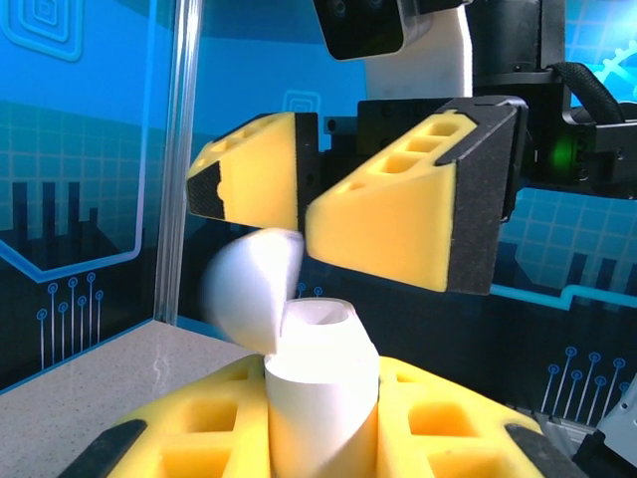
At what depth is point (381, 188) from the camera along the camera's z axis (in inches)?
3.74

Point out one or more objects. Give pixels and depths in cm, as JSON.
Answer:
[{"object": "white charging case", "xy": [320, 393], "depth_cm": 6.2}]

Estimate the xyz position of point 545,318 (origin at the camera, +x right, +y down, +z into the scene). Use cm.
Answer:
(39.5, 13.8, 66.8)

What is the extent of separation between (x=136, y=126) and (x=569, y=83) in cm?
70.8

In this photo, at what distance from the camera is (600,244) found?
630 millimetres

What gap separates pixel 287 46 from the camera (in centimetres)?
73.1

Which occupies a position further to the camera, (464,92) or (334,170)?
(334,170)

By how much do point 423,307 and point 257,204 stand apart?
0.622m

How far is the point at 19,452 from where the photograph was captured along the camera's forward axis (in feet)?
1.484

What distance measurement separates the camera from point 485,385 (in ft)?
2.340

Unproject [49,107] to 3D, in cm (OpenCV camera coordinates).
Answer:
(-39.3, -19.2, 56.0)

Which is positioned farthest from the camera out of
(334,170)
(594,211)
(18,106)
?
(594,211)

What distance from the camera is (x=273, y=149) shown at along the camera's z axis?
167 mm

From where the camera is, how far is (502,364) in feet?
2.294

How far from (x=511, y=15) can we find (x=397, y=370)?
0.198 meters

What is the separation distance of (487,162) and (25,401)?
67.3cm

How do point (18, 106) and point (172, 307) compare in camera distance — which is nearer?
point (18, 106)

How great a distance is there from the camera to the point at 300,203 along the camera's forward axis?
0.185 meters
